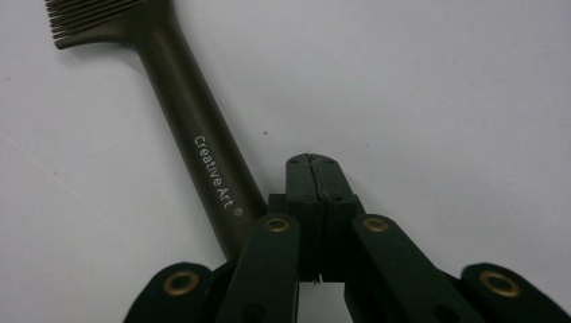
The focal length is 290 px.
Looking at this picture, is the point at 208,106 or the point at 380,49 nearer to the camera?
the point at 208,106

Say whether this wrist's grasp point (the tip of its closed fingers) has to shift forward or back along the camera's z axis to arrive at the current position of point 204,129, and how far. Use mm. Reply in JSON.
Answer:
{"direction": "back", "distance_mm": 18}

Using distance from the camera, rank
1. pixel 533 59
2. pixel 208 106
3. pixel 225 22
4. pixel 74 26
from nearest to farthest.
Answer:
1. pixel 208 106
2. pixel 74 26
3. pixel 225 22
4. pixel 533 59

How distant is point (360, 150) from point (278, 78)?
0.155 ft

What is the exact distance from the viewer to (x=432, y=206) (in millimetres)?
123

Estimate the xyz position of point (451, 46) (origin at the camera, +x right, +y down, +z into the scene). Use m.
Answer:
(0.084, -0.058, 0.147)

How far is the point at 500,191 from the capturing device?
0.130 meters

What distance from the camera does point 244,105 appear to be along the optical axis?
12.3cm

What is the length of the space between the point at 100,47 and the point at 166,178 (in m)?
0.063

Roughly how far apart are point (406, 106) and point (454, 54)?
0.043 metres

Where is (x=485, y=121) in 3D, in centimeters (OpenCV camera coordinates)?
(9.5, -1.9, 13.8)

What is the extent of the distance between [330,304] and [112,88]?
119 millimetres

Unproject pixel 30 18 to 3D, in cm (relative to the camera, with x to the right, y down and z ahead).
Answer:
(-10.4, -5.8, 11.9)

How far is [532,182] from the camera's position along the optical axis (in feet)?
0.438

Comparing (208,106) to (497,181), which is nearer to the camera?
(208,106)

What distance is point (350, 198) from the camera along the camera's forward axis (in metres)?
0.075

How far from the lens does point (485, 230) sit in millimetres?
124

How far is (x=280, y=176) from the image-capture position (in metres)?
0.117

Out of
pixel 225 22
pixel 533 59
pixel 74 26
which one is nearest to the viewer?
pixel 74 26

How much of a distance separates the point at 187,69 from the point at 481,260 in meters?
0.140

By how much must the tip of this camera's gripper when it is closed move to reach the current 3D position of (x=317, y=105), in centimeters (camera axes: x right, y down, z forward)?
(0.5, -3.1, 1.5)

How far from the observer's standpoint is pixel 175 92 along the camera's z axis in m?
0.105

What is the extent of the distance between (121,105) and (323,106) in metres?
0.082

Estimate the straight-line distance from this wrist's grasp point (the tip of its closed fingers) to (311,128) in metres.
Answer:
0.024

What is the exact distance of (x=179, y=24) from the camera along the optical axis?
0.120 meters

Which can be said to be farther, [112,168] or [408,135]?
[408,135]

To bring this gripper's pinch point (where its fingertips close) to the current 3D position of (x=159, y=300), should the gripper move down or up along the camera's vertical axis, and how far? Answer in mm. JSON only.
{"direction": "down", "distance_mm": 17}
